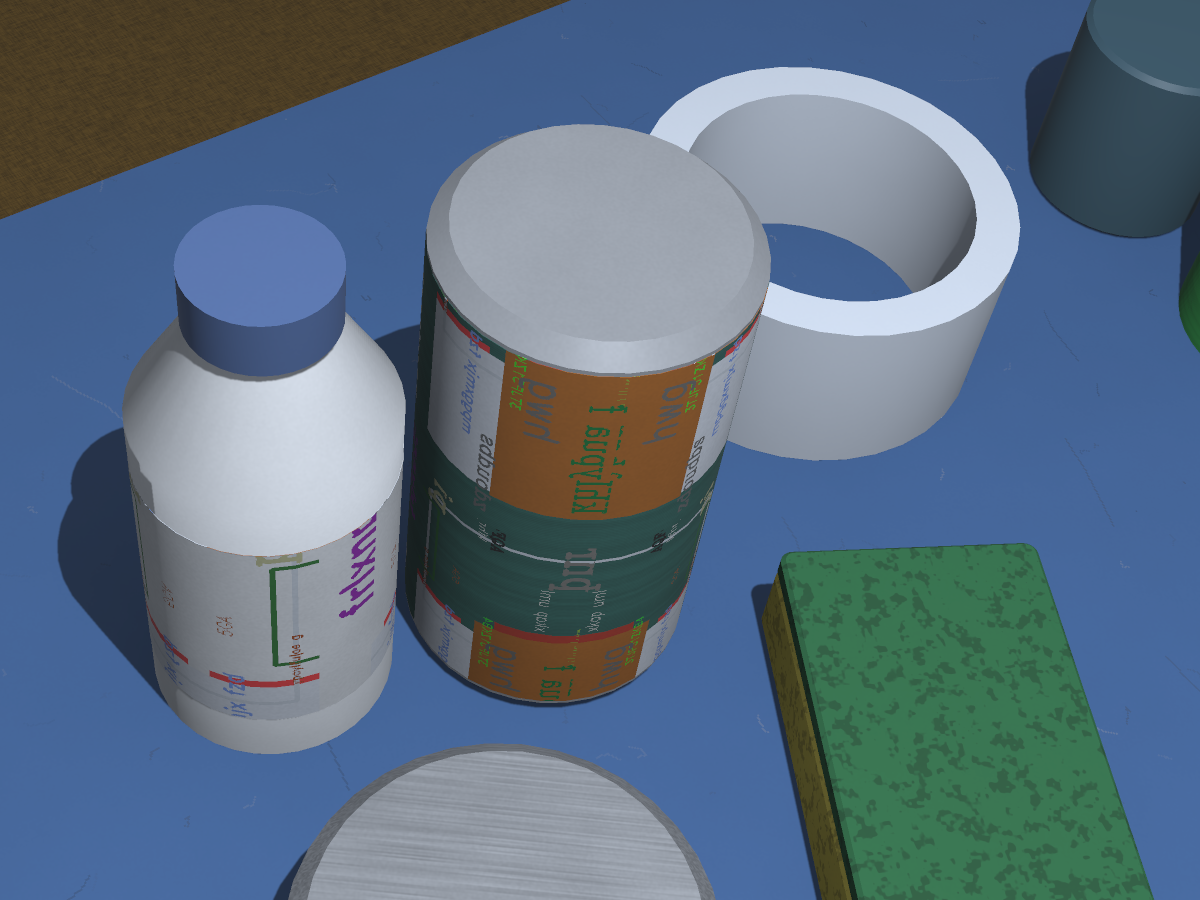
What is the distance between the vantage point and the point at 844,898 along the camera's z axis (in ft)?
1.256

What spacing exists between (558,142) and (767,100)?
0.146 m

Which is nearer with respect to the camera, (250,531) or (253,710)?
(250,531)

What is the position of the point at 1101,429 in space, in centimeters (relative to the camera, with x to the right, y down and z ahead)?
(13.5, -0.6, 49.8)

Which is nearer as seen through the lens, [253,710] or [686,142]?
[253,710]

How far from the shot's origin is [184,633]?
0.378 m

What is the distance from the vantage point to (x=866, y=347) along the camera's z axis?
446 millimetres

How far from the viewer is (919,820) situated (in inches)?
15.18

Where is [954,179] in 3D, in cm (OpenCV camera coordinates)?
(9.4, -7.1, 48.8)

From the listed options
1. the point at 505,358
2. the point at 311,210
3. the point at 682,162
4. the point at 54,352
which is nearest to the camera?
the point at 505,358

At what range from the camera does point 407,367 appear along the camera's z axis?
483mm

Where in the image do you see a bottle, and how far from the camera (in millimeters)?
(266, 487), 338 millimeters

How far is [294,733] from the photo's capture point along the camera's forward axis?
0.403 meters

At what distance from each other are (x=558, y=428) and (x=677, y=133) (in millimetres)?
159

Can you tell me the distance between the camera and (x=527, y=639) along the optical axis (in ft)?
1.311

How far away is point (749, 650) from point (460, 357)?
13.0 cm

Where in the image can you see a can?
(573, 402)

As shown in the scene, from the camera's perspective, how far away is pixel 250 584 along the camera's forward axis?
0.357 meters

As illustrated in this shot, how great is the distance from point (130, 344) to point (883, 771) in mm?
221
